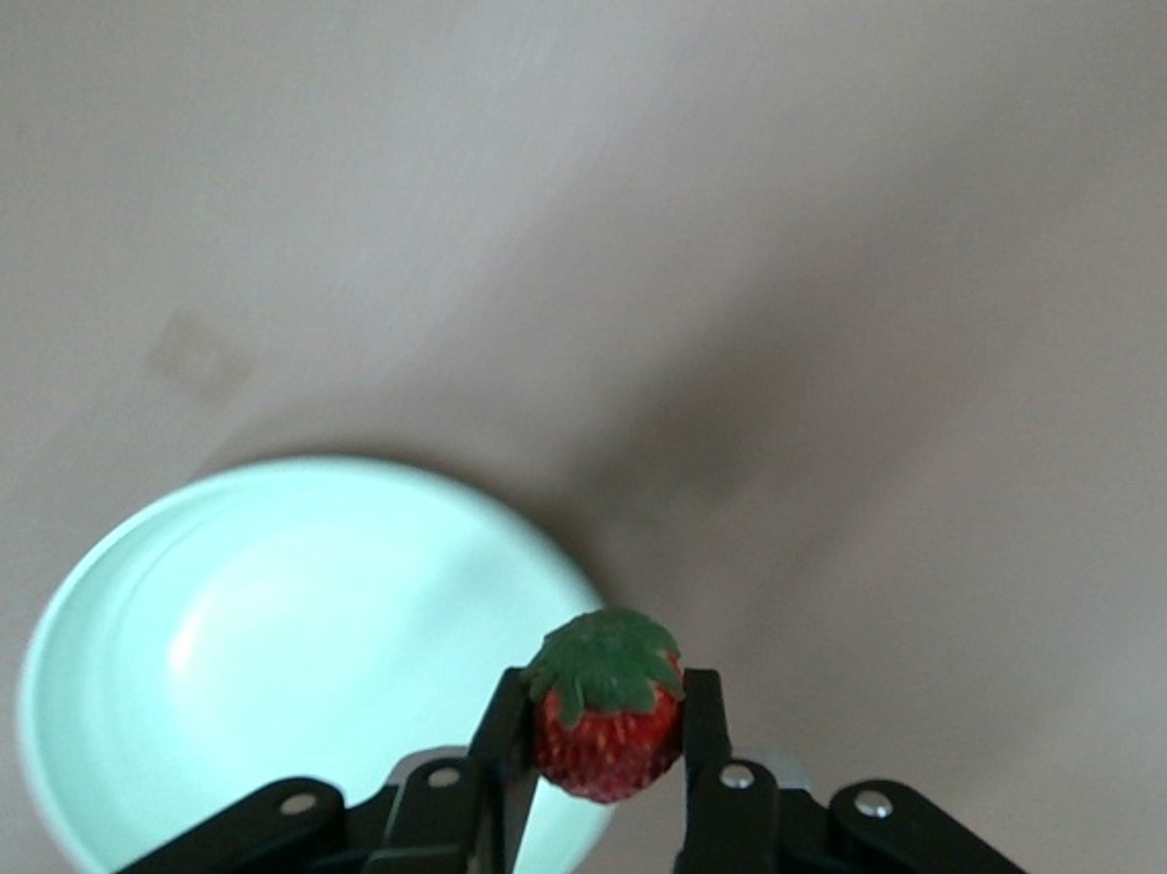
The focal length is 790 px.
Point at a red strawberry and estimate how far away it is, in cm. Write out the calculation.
Position in the image: (605, 718)
Endpoints: (599, 610), (616, 801)
Span in the image = √((616 − 599)² + (801 − 610)²) = 192 px
Physical span ≈ 3.6 cm
Distance = focal length × physical span / span in the image = 790 × 3.6 / 192 = 14.8 cm
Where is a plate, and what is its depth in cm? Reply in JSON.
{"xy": [267, 632], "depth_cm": 27.6}
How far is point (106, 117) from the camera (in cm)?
23.8
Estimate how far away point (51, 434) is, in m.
0.259
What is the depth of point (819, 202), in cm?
26.1
